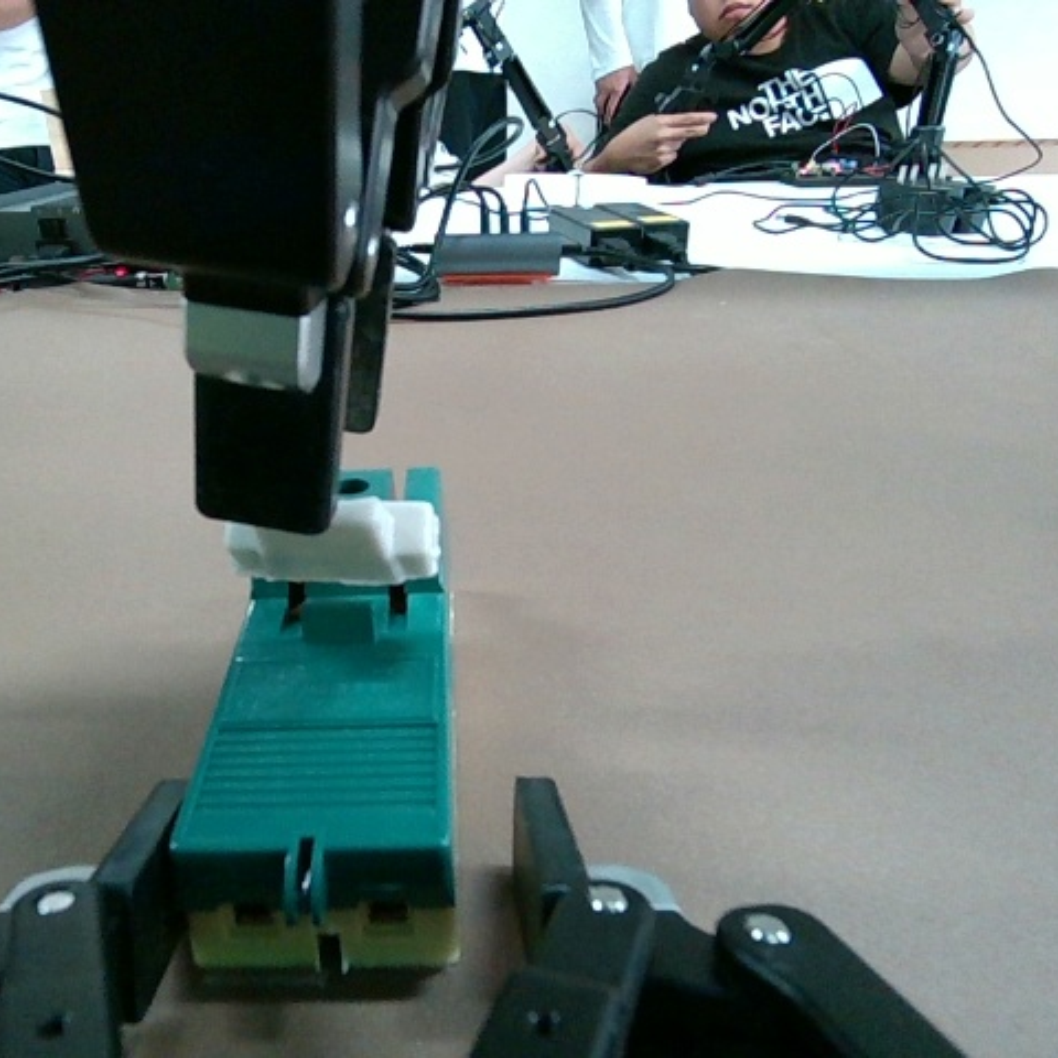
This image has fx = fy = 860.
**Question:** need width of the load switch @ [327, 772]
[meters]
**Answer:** Roughly 0.042 meters

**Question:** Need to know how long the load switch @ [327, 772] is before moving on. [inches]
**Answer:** Roughly 2.7 inches

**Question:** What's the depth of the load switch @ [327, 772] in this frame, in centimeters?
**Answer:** Roughly 13.9 centimeters

